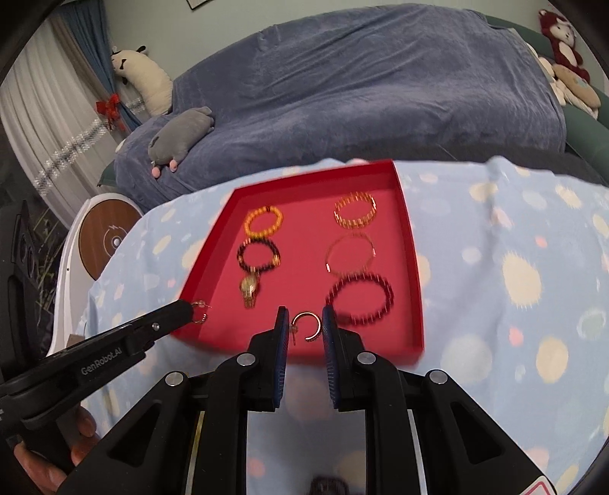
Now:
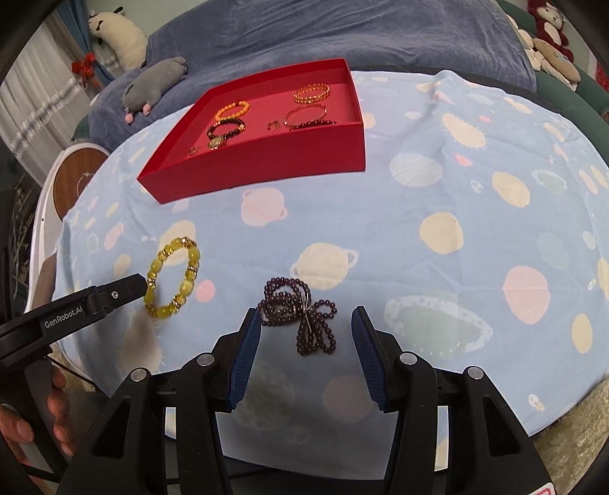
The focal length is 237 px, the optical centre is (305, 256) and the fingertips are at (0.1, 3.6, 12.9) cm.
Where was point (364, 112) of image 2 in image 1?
[418, 253]
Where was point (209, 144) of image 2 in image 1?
[241, 285]
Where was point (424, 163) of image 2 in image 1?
[476, 352]
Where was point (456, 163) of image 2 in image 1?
[508, 343]
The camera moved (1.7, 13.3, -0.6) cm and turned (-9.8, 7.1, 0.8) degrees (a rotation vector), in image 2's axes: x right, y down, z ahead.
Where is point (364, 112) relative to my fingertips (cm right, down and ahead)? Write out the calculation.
In image 1: (418, 253)
Lens distortion: too large to triangulate
Estimated depth ≈ 24.9 cm
Right of the camera ≈ 7.3 cm
Down from the camera ≈ -18.1 cm
Offset = (right, down, depth) − fingertips = (7.3, -18.1, 24.9) − (0.1, 3.6, 12.9) = (7.2, -21.7, 12.0) cm
Between the fingers? no
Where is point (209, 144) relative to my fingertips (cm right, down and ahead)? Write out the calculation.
In image 1: (241, 285)
Lens distortion: too large to triangulate
Estimated depth ≈ 25.9 cm
Right of the camera ≈ -12.4 cm
Down from the camera ≈ -14.3 cm
Offset = (right, down, depth) − fingertips = (-12.4, -14.3, 25.9) − (0.1, 3.6, 12.9) = (-12.5, -17.9, 13.0) cm
Between the fingers? no
